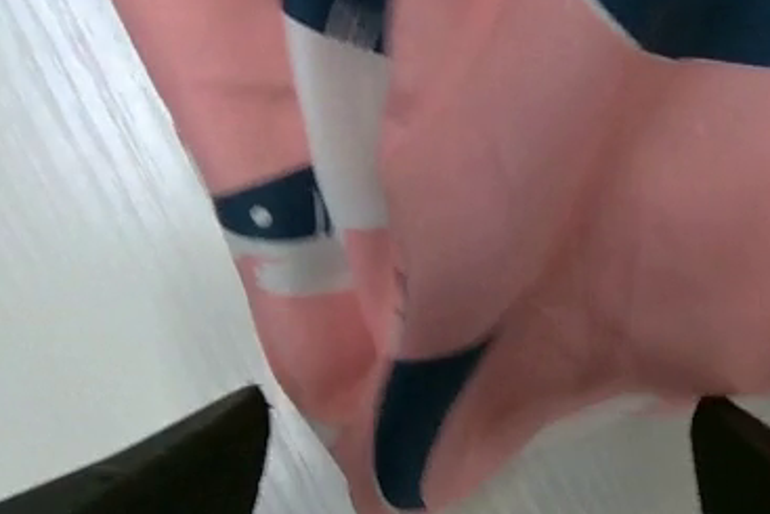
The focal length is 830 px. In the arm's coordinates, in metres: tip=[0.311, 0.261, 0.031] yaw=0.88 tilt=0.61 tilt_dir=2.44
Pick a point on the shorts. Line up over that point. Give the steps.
Shorts: pixel (431, 414)
Going straight down, the gripper lands at: (474, 396)
Gap right in the image ≈ -0.008 m
Gap up in the image ≈ -0.003 m
Image right, in the arm's axes = (cos(yaw), sin(yaw)) = (cos(0.88), sin(0.88)) = (0.637, 0.771)
Image up, in the arm's axes = (-sin(yaw), cos(yaw)) = (-0.771, 0.637)
Move = gap right × image right + gap up × image up = -0.008 × (0.637, 0.771) + (-0.003) × (-0.771, 0.637) = (-0.003, -0.008) m
New position = tip + move = (0.311, 0.261) + (-0.003, -0.008) = (0.308, 0.253) m
Length of the move = √((-0.003)² + (-0.008)²) = 0.009 m
Lined up to begin with (within 0.02 m)? 0.009 < 0.02, so yes
